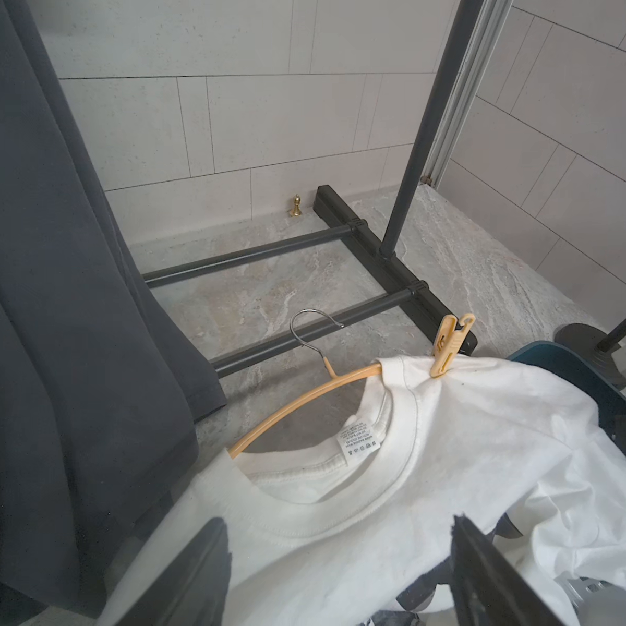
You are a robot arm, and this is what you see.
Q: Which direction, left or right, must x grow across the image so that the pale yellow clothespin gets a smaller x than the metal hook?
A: left
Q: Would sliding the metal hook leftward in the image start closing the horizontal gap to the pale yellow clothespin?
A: no
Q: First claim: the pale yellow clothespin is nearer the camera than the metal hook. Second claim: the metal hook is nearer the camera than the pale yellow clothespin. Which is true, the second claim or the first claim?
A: the first claim
